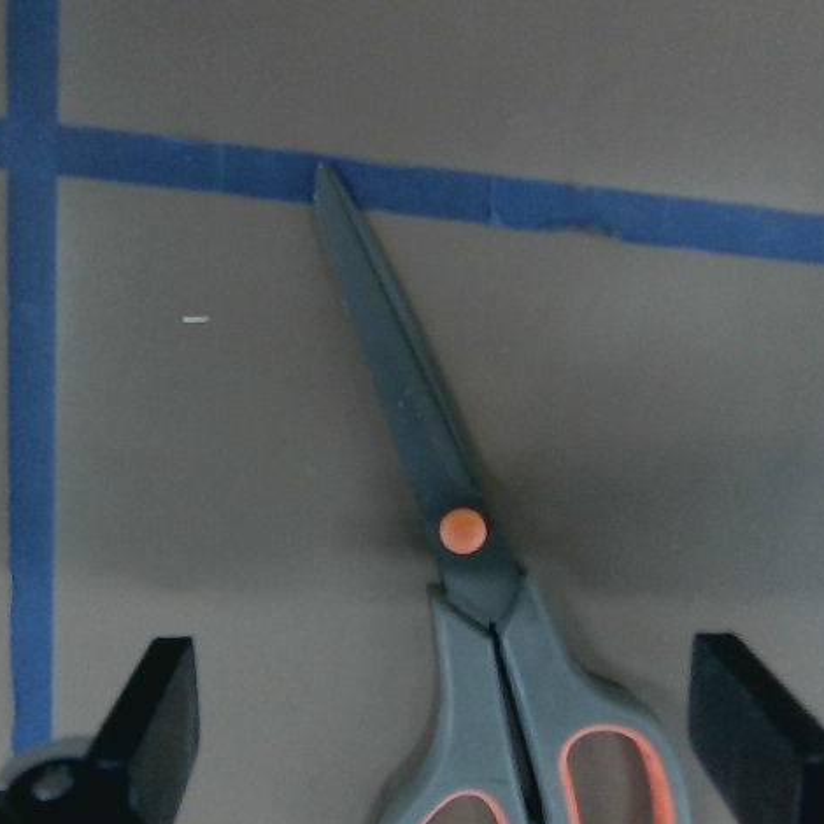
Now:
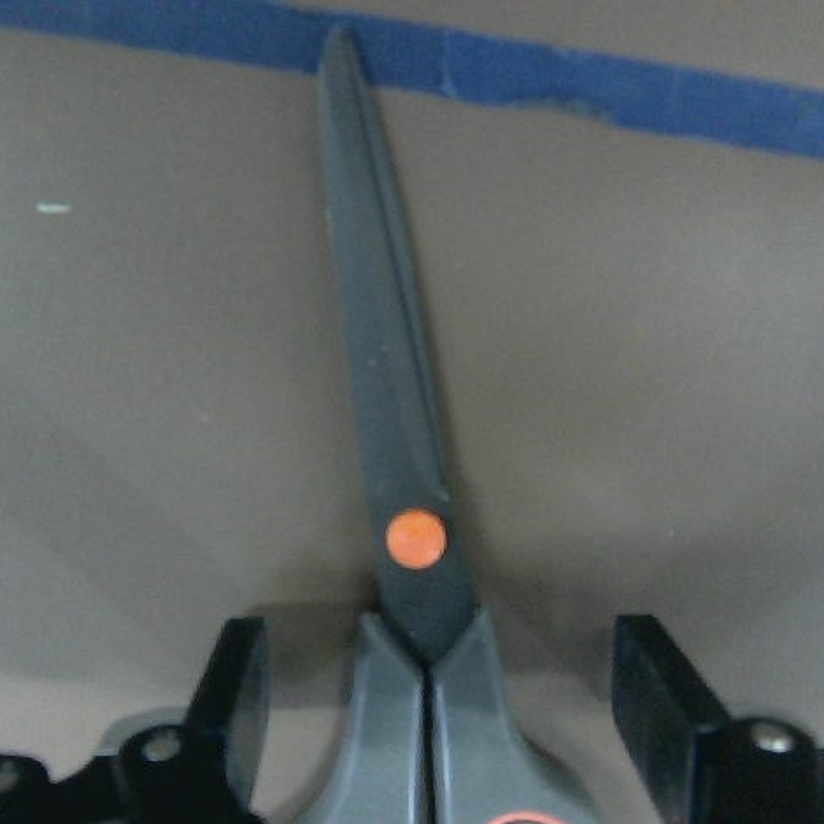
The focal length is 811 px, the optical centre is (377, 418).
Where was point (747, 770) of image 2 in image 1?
on the gripper
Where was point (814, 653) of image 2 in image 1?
[792, 636]
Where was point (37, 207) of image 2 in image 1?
[182, 319]
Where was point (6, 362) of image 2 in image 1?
[157, 436]
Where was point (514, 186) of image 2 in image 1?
[547, 289]
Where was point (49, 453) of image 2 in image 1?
[191, 505]
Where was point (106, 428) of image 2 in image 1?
[235, 484]
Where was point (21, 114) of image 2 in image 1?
[169, 250]
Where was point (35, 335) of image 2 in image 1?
[180, 415]
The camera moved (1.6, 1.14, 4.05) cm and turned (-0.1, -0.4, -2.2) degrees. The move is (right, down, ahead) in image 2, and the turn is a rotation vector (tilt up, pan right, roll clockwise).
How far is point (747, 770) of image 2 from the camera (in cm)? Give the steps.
Match in image 1: it moves with the camera, so can't triangulate
Depth by eye ≈ 10.3 cm
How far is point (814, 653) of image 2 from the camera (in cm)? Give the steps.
Match in image 1: (792, 636)
Lens distortion: small
With the camera's turn undone = (792, 636) rotated by (0.1, 0.4, 2.2) degrees = (790, 651)
Disparity in x = 790 - 814 = -24 px
Pixels from centre = 790 - 377 = 413 px
Depth = (focal length · move right - pixels from centre · move ahead) / disparity = (811 · 1.6 - 413 · 4.05) / (-24) = (1297.6 - 1672.65) / (-24) = -375.05 / (-24) = 15.6 cm
